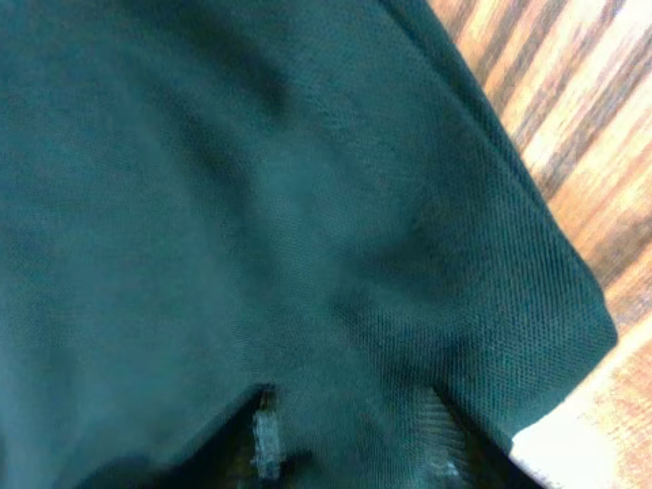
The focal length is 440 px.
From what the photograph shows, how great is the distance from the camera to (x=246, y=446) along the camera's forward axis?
0.07 metres

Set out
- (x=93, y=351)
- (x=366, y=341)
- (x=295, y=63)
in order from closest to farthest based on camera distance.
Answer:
1. (x=295, y=63)
2. (x=366, y=341)
3. (x=93, y=351)

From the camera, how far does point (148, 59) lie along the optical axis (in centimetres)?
8.9

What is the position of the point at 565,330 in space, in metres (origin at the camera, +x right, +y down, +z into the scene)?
(0.055, 0.020, 0.097)

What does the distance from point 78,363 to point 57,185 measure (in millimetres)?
65

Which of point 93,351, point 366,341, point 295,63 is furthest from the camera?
point 93,351

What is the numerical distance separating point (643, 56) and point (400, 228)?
0.05 metres

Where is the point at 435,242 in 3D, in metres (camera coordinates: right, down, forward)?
(0.024, 0.000, 0.093)

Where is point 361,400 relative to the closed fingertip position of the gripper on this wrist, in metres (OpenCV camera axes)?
(0.004, 0.007, 0.023)

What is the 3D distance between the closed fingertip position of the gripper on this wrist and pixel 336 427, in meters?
0.04

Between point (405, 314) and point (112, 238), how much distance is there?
77 mm

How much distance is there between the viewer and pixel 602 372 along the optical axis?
0.11 meters

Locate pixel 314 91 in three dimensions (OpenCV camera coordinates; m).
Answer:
(-0.002, -0.029, 0.085)

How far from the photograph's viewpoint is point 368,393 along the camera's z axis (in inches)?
4.56

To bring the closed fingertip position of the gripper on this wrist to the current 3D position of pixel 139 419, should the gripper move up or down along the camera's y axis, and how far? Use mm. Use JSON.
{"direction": "down", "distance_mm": 27}

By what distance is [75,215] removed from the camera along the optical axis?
115 millimetres

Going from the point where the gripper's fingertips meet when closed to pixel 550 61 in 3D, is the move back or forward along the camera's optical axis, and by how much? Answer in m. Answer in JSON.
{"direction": "back", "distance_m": 0.019}

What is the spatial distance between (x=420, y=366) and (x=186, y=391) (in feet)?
0.26

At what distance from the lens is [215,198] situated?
103mm

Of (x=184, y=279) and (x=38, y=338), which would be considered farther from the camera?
(x=38, y=338)

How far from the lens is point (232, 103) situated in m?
0.09

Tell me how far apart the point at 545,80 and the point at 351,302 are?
6.3 cm

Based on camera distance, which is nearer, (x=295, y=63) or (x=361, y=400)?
(x=295, y=63)

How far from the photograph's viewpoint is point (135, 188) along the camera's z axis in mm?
107

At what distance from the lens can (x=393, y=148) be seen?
0.287 feet

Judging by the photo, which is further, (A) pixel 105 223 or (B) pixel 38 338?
(B) pixel 38 338

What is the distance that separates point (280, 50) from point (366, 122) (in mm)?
21
